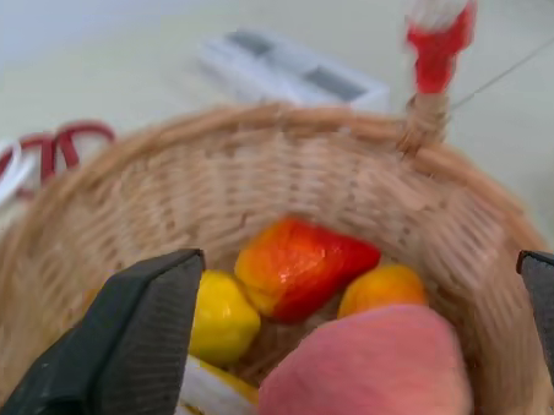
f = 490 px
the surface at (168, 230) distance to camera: 25.5 centimeters
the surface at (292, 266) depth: 22.2 centimeters
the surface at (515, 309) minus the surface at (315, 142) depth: -6.0 centimeters
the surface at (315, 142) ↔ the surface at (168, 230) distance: 8.8 centimeters
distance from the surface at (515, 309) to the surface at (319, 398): 9.4 centimeters
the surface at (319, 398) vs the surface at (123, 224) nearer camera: the surface at (319, 398)
